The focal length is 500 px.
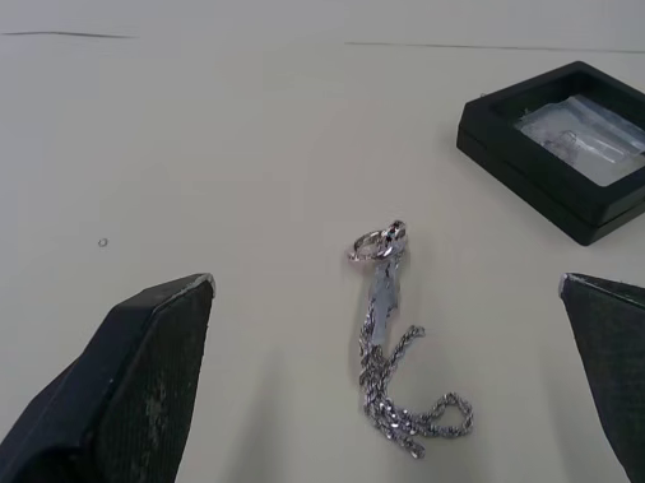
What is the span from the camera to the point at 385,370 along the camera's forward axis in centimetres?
14.0

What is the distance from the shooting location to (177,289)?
0.088 meters

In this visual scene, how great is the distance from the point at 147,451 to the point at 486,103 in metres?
0.178

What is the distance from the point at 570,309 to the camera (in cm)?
9.5

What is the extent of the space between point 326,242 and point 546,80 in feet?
0.399

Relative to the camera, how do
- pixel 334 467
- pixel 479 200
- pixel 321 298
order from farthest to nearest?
pixel 479 200 → pixel 321 298 → pixel 334 467

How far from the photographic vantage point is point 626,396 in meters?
0.076

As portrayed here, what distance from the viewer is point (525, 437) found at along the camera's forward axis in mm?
125

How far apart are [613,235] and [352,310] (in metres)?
0.098

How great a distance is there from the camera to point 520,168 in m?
0.180

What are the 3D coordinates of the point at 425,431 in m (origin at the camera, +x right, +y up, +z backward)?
(0.026, -0.049, -0.128)

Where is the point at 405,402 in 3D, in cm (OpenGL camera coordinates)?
(2.2, -4.3, -13.3)

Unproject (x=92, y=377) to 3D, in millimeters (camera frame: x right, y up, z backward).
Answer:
(-29, -17, -63)

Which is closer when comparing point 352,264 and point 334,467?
point 334,467

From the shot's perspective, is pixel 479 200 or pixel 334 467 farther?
pixel 479 200

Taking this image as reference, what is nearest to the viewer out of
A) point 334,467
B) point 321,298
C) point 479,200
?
point 334,467

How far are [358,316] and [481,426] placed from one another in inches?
1.82

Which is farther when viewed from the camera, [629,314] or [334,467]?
[334,467]

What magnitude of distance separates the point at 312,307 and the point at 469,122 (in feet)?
0.322

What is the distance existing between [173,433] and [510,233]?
135mm

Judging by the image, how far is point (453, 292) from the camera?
0.517ft

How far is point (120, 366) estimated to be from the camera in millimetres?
65

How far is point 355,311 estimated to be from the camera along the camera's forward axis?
154 mm
